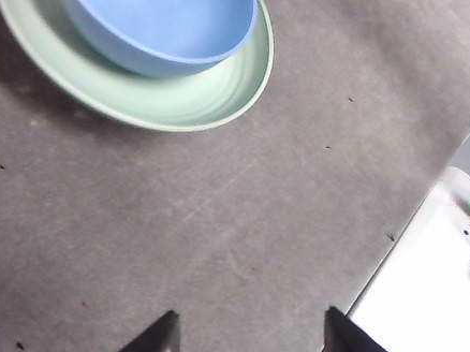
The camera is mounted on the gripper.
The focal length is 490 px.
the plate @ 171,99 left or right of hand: left
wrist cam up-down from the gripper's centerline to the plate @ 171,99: up: 12 millimeters
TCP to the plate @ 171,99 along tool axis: 315 millimeters
